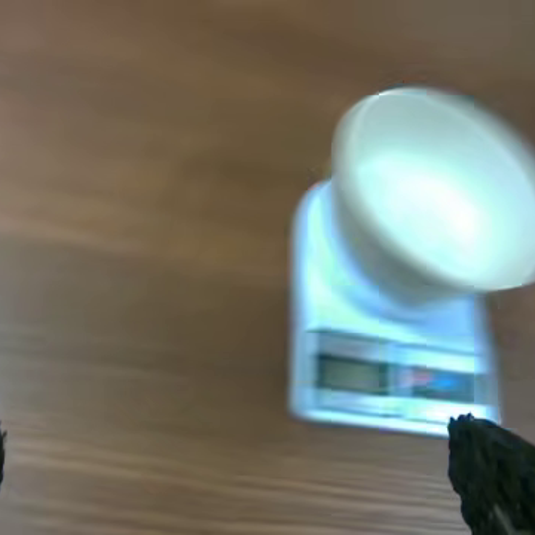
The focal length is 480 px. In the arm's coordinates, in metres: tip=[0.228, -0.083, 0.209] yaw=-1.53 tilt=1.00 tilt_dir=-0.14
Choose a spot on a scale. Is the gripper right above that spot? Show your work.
Scale: pixel (393, 364)
Going straight down, the gripper lands at: (132, 506)
Offset right in the picture: about 0.173 m
Offset up in the picture: about 0.094 m
Picture right, in the arm's axes = (cos(yaw), sin(yaw)) = (cos(-1.53), sin(-1.53)) = (0.041, -0.999)
Picture up, in the arm's axes = (-sin(yaw), cos(yaw)) = (0.999, 0.041)
Move = offset right * picture right + offset up * picture up = 0.173 * (0.041, -0.999) + 0.094 * (0.999, 0.041) = (0.101, -0.169) m
Target = tip + move = (0.228, -0.083) + (0.101, -0.169) = (0.329, -0.252) m
Distance to move = sqrt(0.101^2 + (-0.169)^2) = 0.197 m
Lined up (within 0.02 m)? 0.197 >= 0.02, so no
